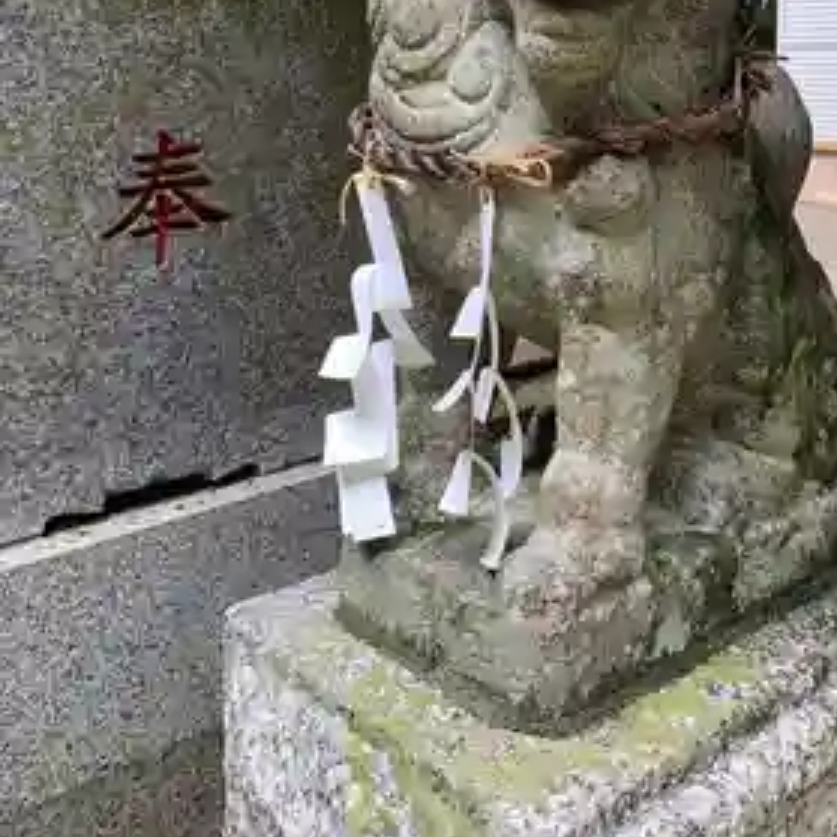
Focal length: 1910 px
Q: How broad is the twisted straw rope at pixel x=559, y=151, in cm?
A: Somewhere near 3.1cm.
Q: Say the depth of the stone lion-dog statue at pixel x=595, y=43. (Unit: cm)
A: The stone lion-dog statue at pixel x=595, y=43 sits about 142.9cm away.
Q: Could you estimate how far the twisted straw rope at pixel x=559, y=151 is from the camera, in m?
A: Close to 1.454m.
